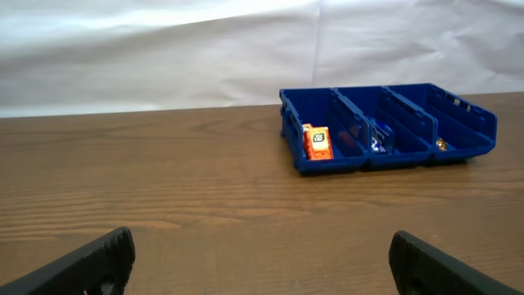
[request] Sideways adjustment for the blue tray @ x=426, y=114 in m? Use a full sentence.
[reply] The lateral shift required before the jaws line up with the blue tray is 0.231 metres to the right.
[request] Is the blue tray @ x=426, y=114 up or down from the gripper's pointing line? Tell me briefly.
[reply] It's down.
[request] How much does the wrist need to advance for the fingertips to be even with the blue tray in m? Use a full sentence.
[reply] Only counting the approach direction, the blue tray is forward of the fingertip plane by 0.314 metres.
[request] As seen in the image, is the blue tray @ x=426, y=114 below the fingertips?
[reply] No.
